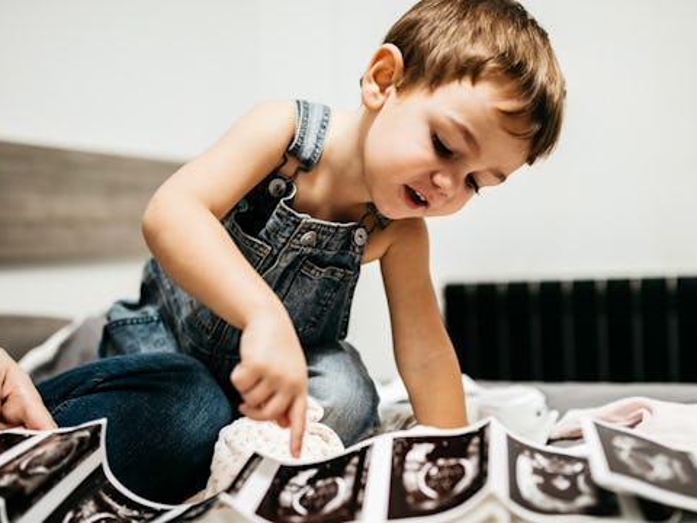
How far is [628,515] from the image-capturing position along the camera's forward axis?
1.36ft

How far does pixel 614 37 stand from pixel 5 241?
188 centimetres

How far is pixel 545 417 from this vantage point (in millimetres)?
933

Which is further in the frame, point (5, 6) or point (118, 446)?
point (5, 6)

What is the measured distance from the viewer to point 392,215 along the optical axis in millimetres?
751

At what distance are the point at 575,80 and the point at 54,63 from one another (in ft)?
5.12

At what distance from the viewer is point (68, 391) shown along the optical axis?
684 millimetres

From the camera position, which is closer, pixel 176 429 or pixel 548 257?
pixel 176 429

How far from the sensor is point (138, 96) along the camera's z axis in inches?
71.7

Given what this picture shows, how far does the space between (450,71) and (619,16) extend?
1.64 m

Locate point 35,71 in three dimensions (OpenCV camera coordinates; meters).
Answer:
(-0.76, -0.46, 1.55)

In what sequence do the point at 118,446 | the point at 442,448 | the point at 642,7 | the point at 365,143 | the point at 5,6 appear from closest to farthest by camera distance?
the point at 442,448 → the point at 118,446 → the point at 365,143 → the point at 5,6 → the point at 642,7

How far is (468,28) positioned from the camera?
695mm

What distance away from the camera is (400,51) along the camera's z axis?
731 millimetres

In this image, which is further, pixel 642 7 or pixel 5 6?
pixel 642 7

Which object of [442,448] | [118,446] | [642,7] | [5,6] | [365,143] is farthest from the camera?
[642,7]

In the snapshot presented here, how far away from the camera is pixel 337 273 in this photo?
0.86m

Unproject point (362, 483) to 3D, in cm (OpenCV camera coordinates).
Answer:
(1, 17, 48)

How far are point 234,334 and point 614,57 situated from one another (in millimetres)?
1733

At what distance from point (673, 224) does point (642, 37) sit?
62 cm

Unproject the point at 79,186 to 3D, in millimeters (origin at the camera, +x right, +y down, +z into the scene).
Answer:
(-691, -192, 1629)

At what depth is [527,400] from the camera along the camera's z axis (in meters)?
0.99

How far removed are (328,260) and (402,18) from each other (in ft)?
1.08
